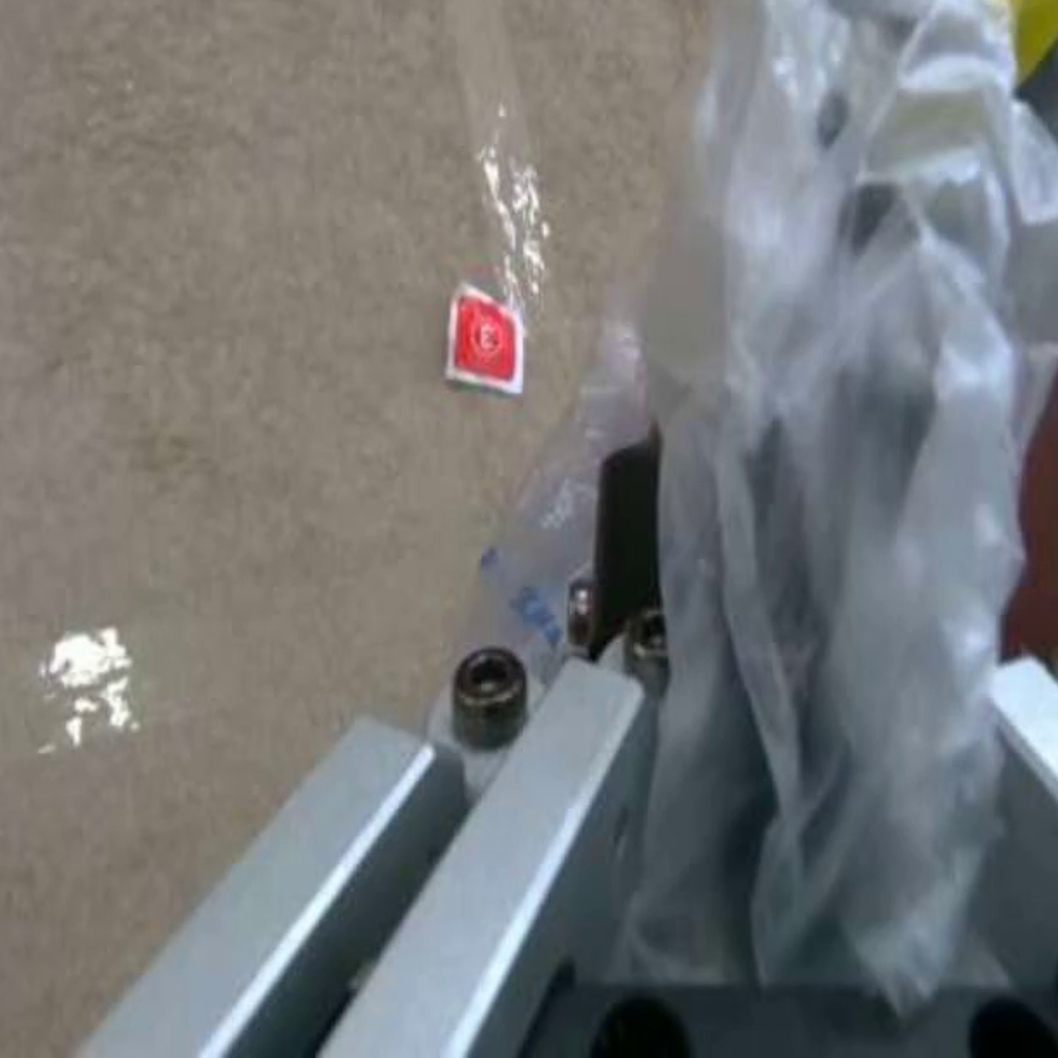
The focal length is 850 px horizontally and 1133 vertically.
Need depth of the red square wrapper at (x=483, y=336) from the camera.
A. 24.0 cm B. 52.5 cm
B
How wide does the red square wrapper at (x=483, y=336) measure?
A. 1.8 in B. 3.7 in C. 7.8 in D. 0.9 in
A
